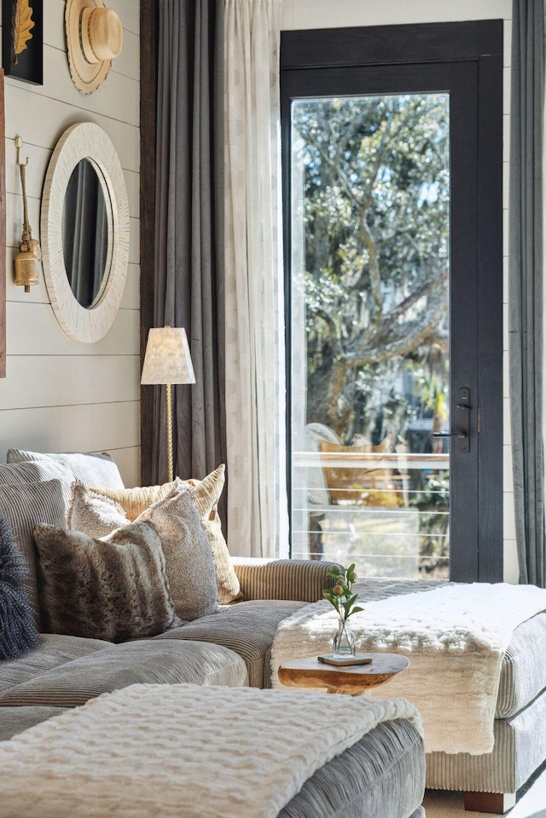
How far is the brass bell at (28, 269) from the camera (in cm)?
371.3
